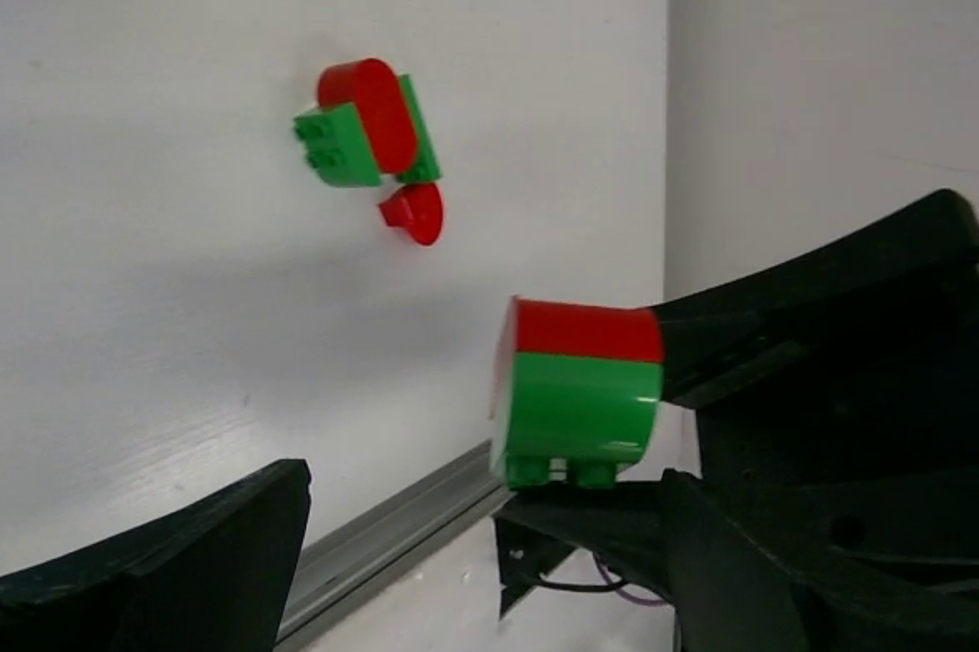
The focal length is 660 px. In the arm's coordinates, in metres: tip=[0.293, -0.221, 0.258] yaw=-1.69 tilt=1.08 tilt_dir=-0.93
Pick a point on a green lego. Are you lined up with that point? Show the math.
Green lego: at (333, 140)
Where the gripper would land, going straight down: (59, 366)
Offset right in the image ≈ 0.137 m
Offset up in the image ≈ 0.110 m
Image right, in the arm's axes = (cos(yaw), sin(yaw)) = (cos(-1.69), sin(-1.69)) = (-0.119, -0.993)
Image up, in the arm's axes = (-sin(yaw), cos(yaw)) = (0.993, -0.119)
Move = offset right · image right + offset up · image up = 0.137 · (-0.119, -0.993) + 0.110 · (0.993, -0.119) = (0.093, -0.149) m
Target = tip + move = (0.293, -0.221) + (0.093, -0.149) = (0.386, -0.370) m
Length of the move = √(0.093² + (-0.149)²) = 0.176 m
Lined up (within 0.02 m)? 0.176 ≥ 0.02, so no
